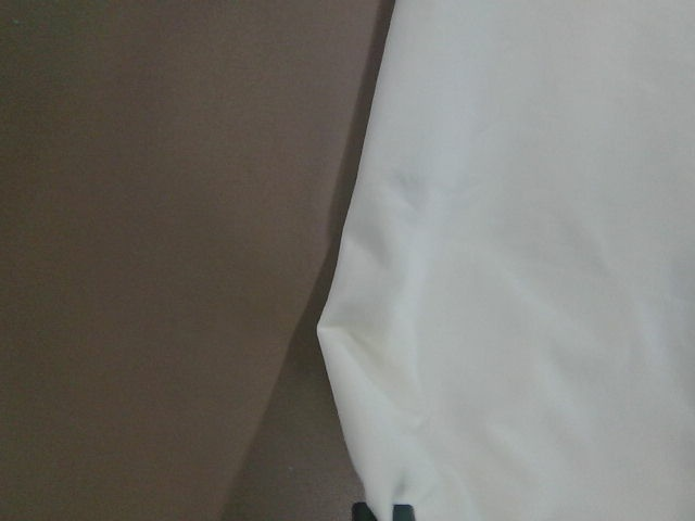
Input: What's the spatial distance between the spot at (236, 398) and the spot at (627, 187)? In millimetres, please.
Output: 191 mm.
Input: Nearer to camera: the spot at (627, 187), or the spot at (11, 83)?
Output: The spot at (11, 83).
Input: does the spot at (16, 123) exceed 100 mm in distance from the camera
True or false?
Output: True.
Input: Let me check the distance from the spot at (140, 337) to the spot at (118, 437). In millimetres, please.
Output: 39 mm.
